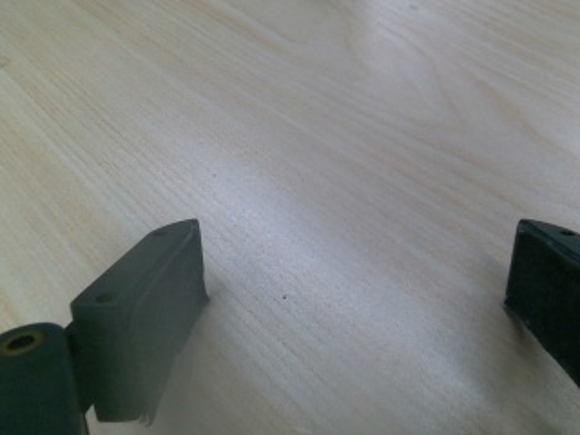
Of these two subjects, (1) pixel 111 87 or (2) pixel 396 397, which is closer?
(2) pixel 396 397

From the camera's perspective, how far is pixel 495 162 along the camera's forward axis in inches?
4.66

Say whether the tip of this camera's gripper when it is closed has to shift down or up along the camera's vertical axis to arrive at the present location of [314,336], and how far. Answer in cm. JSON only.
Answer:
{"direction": "down", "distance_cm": 2.3}

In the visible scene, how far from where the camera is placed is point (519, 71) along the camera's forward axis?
0.14 meters

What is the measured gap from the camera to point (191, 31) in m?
0.16

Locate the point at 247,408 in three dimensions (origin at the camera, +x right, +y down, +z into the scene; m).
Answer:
(-0.009, 0.044, 0.090)

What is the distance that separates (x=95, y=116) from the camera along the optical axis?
139mm

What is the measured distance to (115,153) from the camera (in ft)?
0.43

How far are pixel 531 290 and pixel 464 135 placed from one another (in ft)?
0.21

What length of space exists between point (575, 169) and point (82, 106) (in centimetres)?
16.5

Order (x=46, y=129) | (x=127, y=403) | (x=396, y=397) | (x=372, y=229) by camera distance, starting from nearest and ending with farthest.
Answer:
(x=127, y=403) → (x=396, y=397) → (x=372, y=229) → (x=46, y=129)

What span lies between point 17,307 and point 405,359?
0.10 m

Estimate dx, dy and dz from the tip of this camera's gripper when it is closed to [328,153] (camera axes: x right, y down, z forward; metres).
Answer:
(-0.005, -0.027, 0.014)

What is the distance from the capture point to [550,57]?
0.14 m

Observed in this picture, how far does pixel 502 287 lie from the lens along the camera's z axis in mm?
99

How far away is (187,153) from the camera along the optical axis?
129 mm

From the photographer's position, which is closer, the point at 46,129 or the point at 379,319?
the point at 379,319

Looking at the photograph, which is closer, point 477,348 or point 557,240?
point 557,240

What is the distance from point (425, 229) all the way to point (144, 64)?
0.12m

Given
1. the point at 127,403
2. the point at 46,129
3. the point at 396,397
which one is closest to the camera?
the point at 127,403

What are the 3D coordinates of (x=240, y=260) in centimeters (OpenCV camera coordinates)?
(-1.3, 1.2, 10.9)

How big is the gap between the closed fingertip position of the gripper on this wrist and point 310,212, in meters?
0.01

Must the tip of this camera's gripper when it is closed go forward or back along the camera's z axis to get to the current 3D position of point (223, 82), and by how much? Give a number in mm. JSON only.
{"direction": "forward", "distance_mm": 32}

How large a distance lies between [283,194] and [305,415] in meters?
0.06

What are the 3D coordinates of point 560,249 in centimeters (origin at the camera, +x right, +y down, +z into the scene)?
(5.0, 0.6, 6.9)

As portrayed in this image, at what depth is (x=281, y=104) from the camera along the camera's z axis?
0.447 feet
